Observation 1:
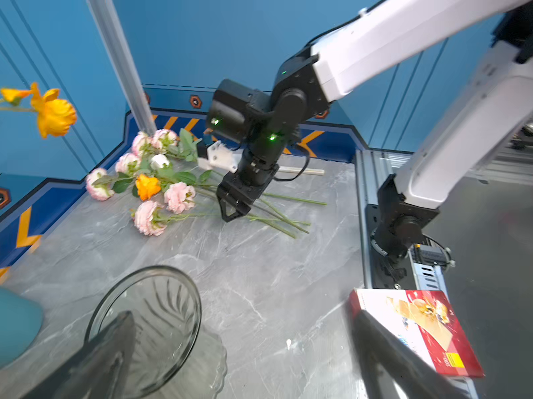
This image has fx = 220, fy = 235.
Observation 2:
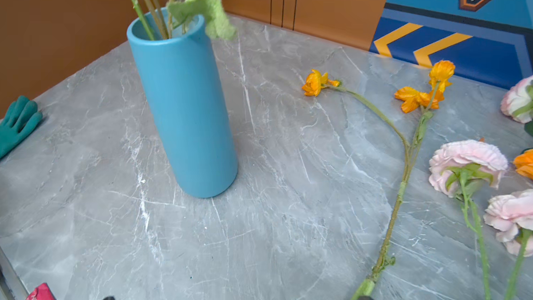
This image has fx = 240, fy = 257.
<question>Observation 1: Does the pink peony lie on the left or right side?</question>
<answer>left</answer>
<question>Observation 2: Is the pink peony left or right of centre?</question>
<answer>right</answer>
